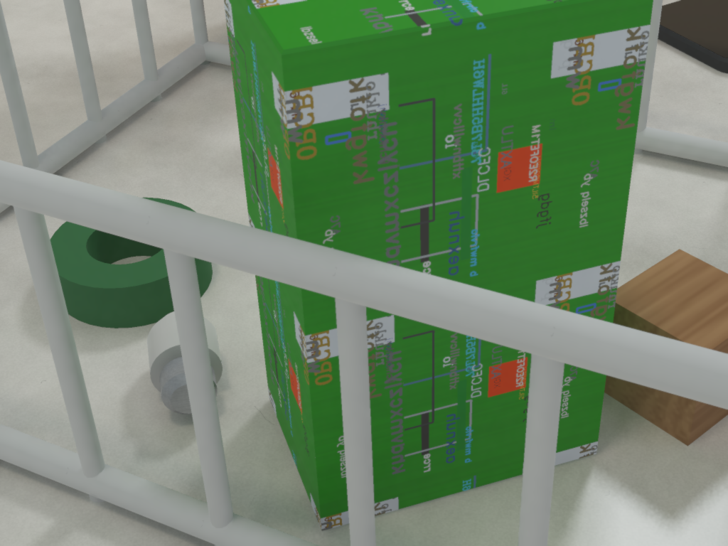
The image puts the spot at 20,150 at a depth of 49 cm.
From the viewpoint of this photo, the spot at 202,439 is 31 cm away.
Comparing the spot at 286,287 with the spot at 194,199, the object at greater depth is the spot at 194,199.
